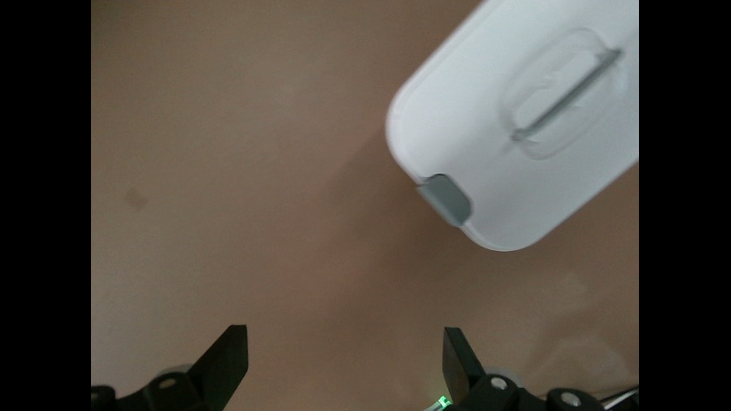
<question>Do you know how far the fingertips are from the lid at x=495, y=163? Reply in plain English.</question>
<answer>The lid at x=495, y=163 is 266 mm away.</answer>
